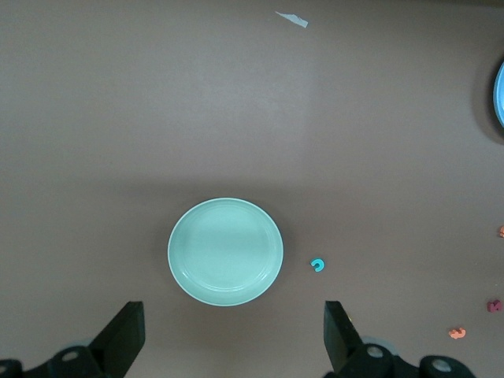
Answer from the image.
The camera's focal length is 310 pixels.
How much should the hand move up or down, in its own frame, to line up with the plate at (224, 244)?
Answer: down 63 mm
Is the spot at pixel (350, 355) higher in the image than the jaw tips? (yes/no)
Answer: no
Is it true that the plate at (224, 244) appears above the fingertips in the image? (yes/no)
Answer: yes
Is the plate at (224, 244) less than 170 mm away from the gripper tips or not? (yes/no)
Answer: no
